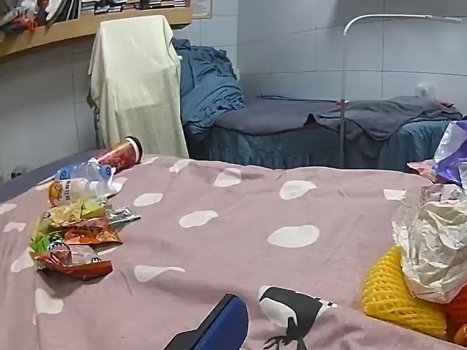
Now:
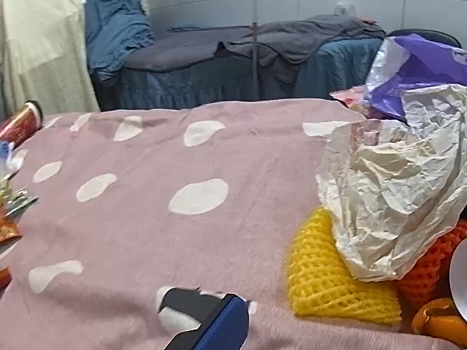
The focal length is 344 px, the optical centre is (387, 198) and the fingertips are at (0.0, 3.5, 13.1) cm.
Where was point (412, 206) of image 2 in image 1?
[459, 243]
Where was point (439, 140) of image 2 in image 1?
out of view
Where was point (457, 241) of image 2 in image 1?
out of view
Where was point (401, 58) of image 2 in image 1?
[462, 138]
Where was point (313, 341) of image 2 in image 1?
[377, 331]
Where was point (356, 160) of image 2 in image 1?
[422, 212]
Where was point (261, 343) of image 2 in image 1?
[338, 327]
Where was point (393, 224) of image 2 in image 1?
[445, 257]
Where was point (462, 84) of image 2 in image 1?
out of view
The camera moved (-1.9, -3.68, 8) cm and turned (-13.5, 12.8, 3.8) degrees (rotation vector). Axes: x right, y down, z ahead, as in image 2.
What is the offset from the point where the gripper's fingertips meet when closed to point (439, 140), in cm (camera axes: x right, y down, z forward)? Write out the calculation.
Match in image 1: out of view, so can't triangulate
Estimated depth ~ 22.6 cm
Right of the camera = (x - centre x) * depth / focal length = (439 - 387) * 22.6 / 344 = 3.4 cm
Down from the camera = (y - centre y) * depth / focal length = (140 - 198) * 22.6 / 344 = -3.8 cm
Offset = (right, down, depth) - fingertips = (3.4, -3.8, 22.6) - (0.0, 3.5, 13.1) = (3.4, -7.3, 9.5) cm
Between the fingers? no
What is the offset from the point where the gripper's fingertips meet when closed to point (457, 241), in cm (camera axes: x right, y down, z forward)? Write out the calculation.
Match in image 1: out of view, so can't triangulate
Estimated depth ~ 22.7 cm
Right of the camera ~ 4.8 cm
Down from the camera ~ 2.9 cm
Offset = (right, down, depth) - fingertips = (4.8, 2.9, 22.7) - (0.0, 3.5, 13.1) = (4.8, -0.6, 9.6) cm
Between the fingers? no
